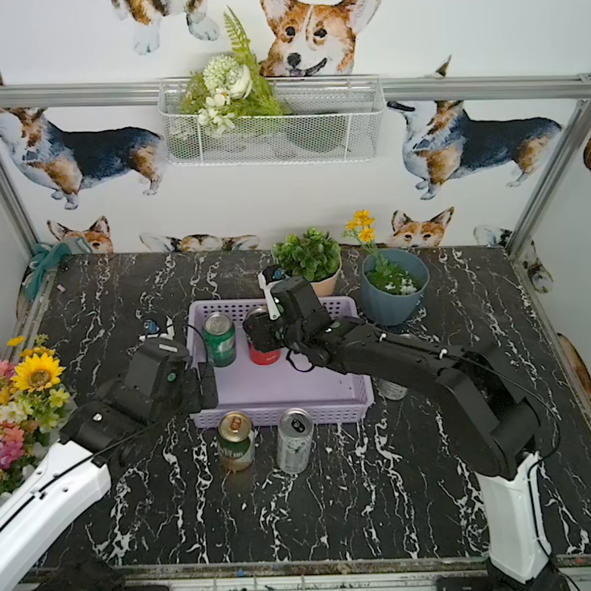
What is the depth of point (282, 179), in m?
1.124
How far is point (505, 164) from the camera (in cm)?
110.0
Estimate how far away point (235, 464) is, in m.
0.888
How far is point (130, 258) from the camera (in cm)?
124.2
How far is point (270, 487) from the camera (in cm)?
87.8
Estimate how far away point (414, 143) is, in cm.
106.3
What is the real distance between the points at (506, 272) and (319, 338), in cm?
70.6
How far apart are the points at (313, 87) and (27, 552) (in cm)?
84.2
